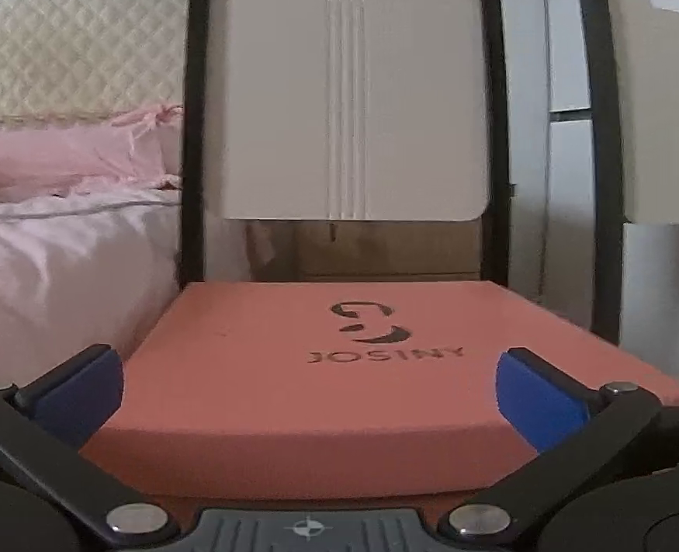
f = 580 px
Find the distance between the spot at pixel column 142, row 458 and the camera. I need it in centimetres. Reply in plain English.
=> Measured from the camera, the spot at pixel column 142, row 458 is 22.7 centimetres away.
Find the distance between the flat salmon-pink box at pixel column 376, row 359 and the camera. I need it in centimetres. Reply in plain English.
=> Along the camera's viewing axis, the flat salmon-pink box at pixel column 376, row 359 is 33.1 centimetres out.
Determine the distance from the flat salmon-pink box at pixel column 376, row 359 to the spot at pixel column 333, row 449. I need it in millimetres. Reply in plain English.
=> The straight-line distance between the flat salmon-pink box at pixel column 376, row 359 and the spot at pixel column 333, row 449 is 103 millimetres.
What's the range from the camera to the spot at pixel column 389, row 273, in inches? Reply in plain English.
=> From the lens, the spot at pixel column 389, row 273 is about 42.3 inches away.
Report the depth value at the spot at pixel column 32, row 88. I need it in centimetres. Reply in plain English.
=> In this image, the depth of the spot at pixel column 32, row 88 is roughly 121.7 centimetres.
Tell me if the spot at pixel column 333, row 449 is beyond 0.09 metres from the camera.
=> Yes
